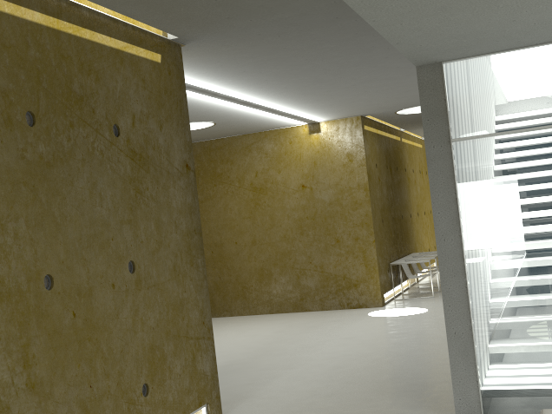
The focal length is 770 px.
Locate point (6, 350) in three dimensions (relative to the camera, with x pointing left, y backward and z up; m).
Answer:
(1.49, -4.17, -0.79)

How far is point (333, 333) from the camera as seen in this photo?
35.6ft

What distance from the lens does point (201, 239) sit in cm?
672

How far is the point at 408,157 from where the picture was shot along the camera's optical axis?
17406 mm

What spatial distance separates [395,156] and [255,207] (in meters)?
3.58

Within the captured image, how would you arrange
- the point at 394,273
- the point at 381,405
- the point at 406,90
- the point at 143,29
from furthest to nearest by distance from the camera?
1. the point at 394,273
2. the point at 406,90
3. the point at 381,405
4. the point at 143,29

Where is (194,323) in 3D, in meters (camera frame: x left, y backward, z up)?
(0.68, -6.41, -0.97)

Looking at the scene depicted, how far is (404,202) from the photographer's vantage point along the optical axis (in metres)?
16.4

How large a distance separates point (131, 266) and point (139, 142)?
0.97 meters

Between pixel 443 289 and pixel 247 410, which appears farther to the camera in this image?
pixel 247 410

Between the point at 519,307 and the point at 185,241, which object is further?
the point at 185,241

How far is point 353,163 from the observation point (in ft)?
43.8

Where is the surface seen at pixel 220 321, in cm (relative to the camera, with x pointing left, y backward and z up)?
(98, -1360, -203)

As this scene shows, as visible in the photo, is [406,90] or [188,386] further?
[406,90]

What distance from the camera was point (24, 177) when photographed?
4498mm

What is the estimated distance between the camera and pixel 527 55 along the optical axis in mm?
5604

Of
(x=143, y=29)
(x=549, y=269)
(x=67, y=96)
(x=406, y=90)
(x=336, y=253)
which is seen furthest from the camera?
(x=336, y=253)

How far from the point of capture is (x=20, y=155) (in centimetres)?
448

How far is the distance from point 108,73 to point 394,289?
32.6 feet

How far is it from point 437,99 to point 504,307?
1.61m

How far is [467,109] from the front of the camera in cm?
575

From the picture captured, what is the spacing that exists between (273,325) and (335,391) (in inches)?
204

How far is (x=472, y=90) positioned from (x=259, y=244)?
8528 millimetres
